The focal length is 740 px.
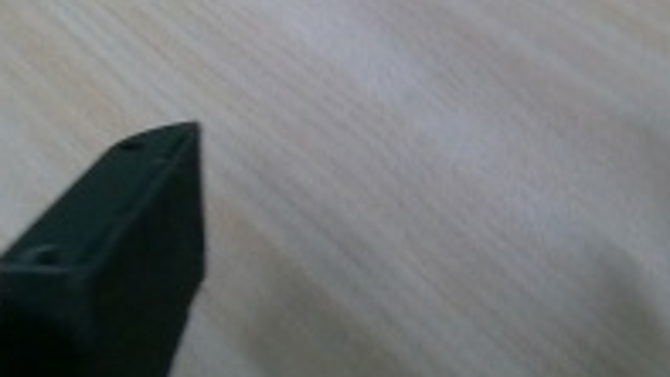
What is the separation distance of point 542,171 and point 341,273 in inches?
1.48

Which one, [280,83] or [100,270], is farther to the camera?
[280,83]

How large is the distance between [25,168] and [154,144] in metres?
0.052

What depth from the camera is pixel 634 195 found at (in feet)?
0.396

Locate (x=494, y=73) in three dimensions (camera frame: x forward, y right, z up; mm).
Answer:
(130, 29, 21)

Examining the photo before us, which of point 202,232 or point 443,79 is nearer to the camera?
point 202,232

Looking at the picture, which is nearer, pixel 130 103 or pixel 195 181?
pixel 195 181

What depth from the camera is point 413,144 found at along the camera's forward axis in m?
0.126

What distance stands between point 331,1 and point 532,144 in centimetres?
4.6

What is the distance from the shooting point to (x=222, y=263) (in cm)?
12.1

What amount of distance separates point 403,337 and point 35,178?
0.067 metres

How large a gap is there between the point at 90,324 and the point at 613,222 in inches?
3.38

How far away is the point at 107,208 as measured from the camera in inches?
2.89

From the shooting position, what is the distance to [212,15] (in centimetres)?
13.7

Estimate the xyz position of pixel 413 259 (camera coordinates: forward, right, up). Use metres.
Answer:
(0.119, 0.013, -0.011)

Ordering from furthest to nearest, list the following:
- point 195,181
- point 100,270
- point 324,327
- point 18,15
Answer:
point 18,15
point 324,327
point 195,181
point 100,270

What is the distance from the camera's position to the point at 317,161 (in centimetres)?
12.6

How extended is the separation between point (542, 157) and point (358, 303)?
0.129 ft

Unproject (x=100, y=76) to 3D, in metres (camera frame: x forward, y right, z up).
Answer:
(0.134, -0.042, 0.020)

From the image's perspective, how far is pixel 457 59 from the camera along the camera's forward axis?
131 mm

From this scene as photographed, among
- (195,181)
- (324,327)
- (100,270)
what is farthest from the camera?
(324,327)

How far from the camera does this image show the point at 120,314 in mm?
71

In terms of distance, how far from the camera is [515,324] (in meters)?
0.115
